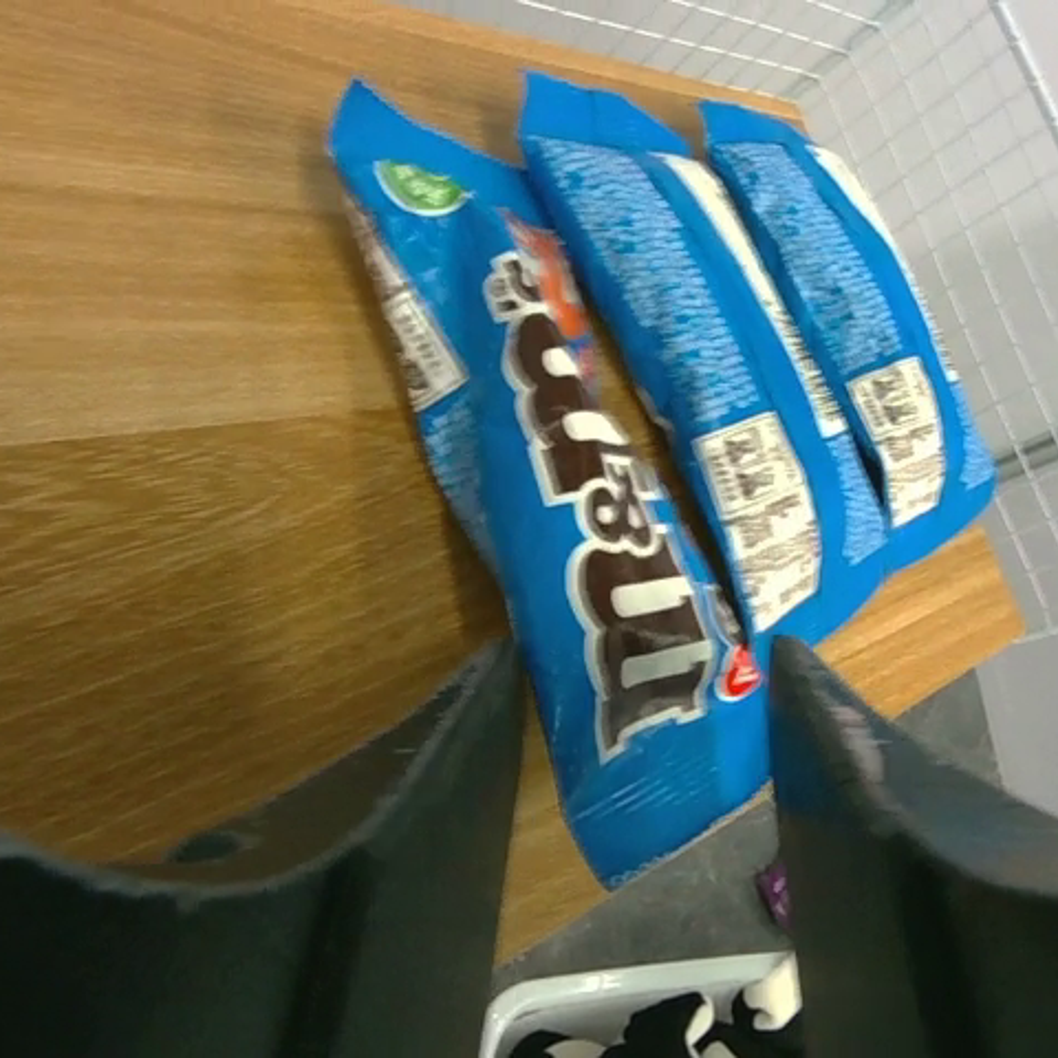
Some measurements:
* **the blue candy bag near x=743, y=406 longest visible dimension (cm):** 13.7
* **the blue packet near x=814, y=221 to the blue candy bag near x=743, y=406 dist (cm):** 8.1
